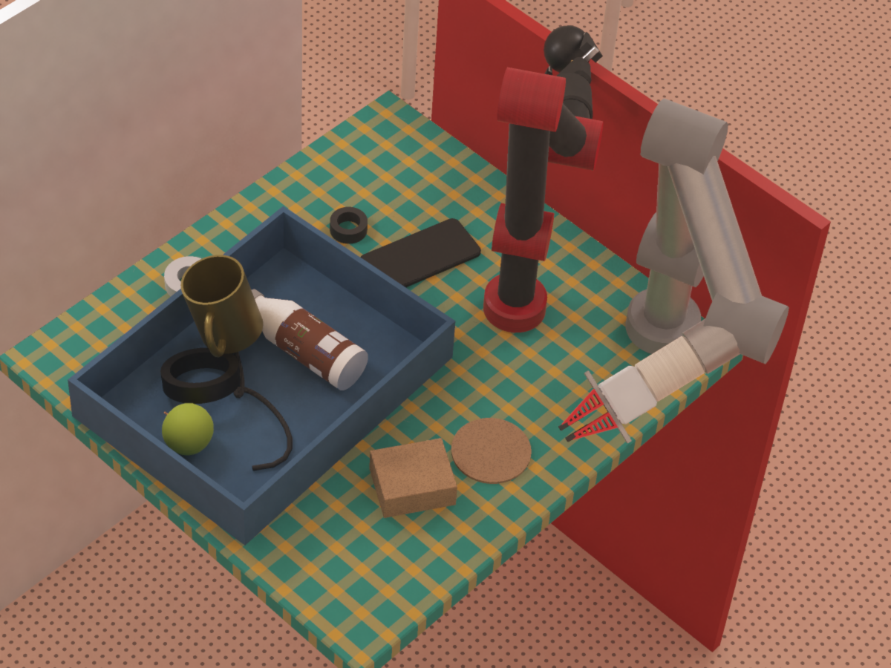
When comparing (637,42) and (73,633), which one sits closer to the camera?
(73,633)

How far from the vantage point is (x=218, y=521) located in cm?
285.8

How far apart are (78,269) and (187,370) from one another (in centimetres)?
46.0

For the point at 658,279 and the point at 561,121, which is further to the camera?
the point at 658,279

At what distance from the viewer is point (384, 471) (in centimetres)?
288.2

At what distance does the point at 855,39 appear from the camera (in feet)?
15.66

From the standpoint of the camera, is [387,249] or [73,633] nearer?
[387,249]

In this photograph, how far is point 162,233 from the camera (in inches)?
138.04

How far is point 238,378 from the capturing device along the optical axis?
2.97 m

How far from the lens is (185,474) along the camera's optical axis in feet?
9.32

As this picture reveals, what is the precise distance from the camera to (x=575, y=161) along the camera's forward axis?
2924 mm

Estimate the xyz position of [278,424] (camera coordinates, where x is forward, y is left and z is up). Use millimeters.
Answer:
(2966, 214, -116)

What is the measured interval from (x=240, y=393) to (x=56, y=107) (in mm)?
484

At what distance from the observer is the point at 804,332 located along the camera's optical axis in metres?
4.26

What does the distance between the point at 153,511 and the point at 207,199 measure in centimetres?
65.5

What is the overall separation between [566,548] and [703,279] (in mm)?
815

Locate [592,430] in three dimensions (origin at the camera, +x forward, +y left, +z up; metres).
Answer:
(2.747, -0.173, -0.114)
